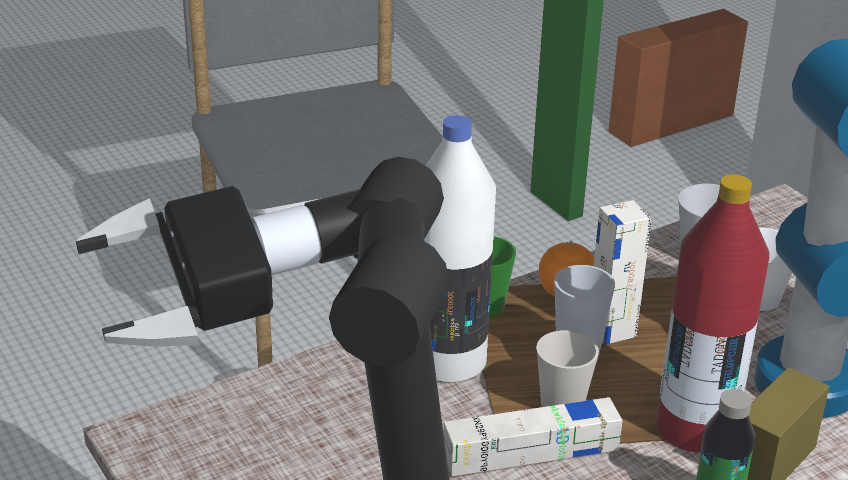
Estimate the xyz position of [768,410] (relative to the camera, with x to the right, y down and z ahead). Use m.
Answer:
(0.352, 0.174, 1.422)

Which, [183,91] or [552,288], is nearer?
[552,288]

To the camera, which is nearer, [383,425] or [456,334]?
[383,425]

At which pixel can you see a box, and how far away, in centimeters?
[531, 436], 144.8 centimeters

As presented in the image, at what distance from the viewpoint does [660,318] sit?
1.693m

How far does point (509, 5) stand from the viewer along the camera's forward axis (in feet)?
14.262

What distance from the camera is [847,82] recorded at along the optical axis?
4.404ft

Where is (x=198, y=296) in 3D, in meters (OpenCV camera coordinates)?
(-0.174, 0.044, 1.073)

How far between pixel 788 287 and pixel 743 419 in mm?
450

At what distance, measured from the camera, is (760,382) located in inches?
61.86

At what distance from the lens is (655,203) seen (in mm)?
3369

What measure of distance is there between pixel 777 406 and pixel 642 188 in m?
2.030

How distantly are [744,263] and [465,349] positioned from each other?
34.8 cm

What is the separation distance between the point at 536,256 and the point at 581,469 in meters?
1.711

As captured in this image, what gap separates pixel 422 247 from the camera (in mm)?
1012

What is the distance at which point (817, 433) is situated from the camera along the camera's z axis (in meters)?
1.490

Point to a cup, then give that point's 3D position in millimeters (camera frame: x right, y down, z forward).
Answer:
(583, 300), at (176, 67, 1539)

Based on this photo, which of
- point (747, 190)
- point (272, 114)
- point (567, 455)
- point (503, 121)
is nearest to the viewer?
point (747, 190)

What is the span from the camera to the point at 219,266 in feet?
3.541
